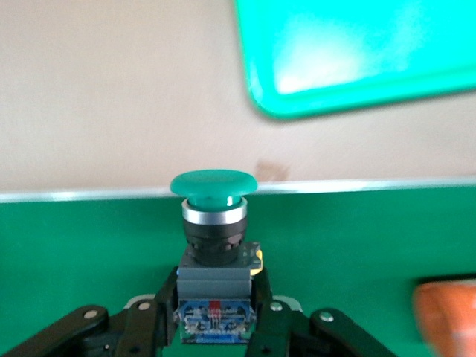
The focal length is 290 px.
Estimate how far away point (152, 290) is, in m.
0.20
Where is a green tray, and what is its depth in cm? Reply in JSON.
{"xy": [349, 247], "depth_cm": 18.1}
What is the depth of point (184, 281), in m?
0.13
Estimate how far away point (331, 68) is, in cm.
23.9
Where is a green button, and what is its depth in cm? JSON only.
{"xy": [210, 190], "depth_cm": 11.9}
